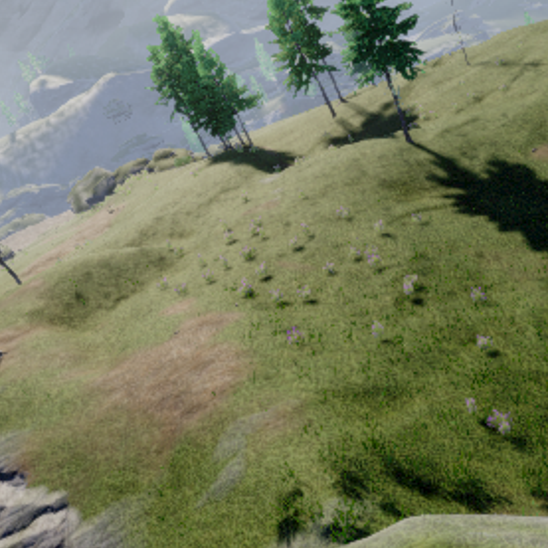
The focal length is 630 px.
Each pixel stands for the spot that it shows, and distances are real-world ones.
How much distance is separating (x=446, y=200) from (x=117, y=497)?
21723mm

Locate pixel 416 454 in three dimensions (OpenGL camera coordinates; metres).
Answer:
(3.67, -4.54, -16.41)

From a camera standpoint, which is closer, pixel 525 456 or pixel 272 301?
pixel 525 456

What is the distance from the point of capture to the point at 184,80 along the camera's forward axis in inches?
2324

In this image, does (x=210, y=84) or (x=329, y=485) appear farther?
(x=210, y=84)

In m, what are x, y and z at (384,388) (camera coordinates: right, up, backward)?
(3.29, -3.31, -18.78)

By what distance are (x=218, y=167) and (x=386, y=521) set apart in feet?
127

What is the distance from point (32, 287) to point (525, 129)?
2984 cm

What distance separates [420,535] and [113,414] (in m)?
20.4

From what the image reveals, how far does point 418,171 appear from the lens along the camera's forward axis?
118ft

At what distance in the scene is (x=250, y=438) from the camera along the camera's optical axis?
18.1 m

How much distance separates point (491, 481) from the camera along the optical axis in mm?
15568

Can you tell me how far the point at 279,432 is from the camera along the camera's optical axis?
1768 centimetres

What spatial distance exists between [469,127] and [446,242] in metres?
13.4

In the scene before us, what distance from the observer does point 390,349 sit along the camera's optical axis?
70.6ft

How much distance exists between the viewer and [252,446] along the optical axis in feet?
58.2

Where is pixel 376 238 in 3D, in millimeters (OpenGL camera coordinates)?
(4981, 1787, -30112)

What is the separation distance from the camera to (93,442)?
22.1 m

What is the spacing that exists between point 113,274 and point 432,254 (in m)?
18.2

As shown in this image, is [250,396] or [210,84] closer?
[250,396]

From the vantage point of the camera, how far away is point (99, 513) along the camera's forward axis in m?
19.7

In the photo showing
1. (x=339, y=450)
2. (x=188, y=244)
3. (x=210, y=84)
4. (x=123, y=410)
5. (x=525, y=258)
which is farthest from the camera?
(x=210, y=84)

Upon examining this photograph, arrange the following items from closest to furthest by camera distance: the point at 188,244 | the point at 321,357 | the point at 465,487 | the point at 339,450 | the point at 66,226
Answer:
1. the point at 465,487
2. the point at 339,450
3. the point at 321,357
4. the point at 188,244
5. the point at 66,226
